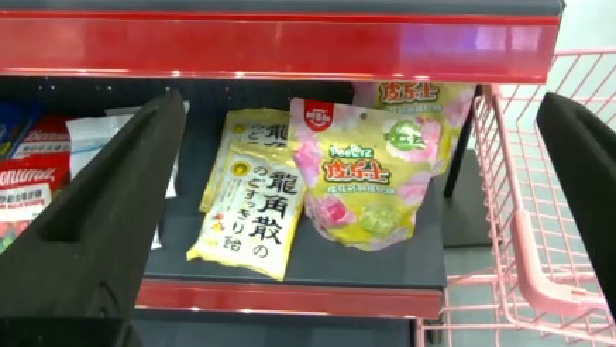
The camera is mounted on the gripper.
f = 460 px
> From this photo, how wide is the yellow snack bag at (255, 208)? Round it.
Approx. 12 centimeters.
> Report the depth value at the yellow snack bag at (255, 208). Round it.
Approx. 63 centimeters.
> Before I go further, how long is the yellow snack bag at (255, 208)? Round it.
Approx. 18 centimeters.
